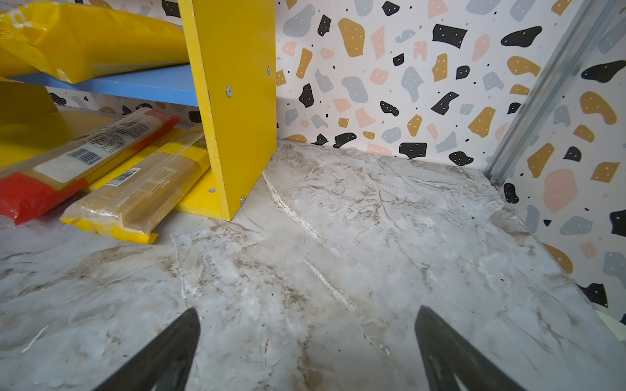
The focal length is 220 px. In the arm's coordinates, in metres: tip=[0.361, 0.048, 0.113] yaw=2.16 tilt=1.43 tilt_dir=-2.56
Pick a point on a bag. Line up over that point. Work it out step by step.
Bag: at (92, 155)
Spot straight below the gripper: below the picture
Gap right in the picture ~ -0.290 m
Gap up in the picture ~ 0.231 m
Picture right, in the arm's axes = (cos(yaw), sin(yaw)) = (cos(2.16), sin(2.16)) = (-0.556, 0.831)
Picture up, in the arm's axes = (-sin(yaw), cos(yaw)) = (-0.831, -0.556)
Move = gap right * picture right + gap up * picture up = -0.290 * (-0.556, 0.831) + 0.231 * (-0.831, -0.556) = (-0.031, -0.369) m
New position = tip + move = (0.361, 0.048) + (-0.031, -0.369) = (0.330, -0.321) m
Length of the move = sqrt((-0.031)**2 + (-0.369)**2) = 0.370 m
Lined up already (within 0.02 m)? 0.370 >= 0.02, so no
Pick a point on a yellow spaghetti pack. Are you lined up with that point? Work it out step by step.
Yellow spaghetti pack: at (122, 210)
Spot straight below the gripper: below the picture
Gap right in the picture ~ -0.180 m
Gap up in the picture ~ 0.125 m
Picture right, in the arm's axes = (cos(yaw), sin(yaw)) = (cos(2.16), sin(2.16)) = (-0.556, 0.831)
Picture up, in the arm's axes = (-sin(yaw), cos(yaw)) = (-0.831, -0.556)
Move = gap right * picture right + gap up * picture up = -0.180 * (-0.556, 0.831) + 0.125 * (-0.831, -0.556) = (-0.004, -0.219) m
New position = tip + move = (0.361, 0.048) + (-0.004, -0.219) = (0.357, -0.171) m
Length of the move = sqrt((-0.004)**2 + (-0.219)**2) = 0.219 m
Lined up (within 0.02 m)? 0.219 >= 0.02, so no
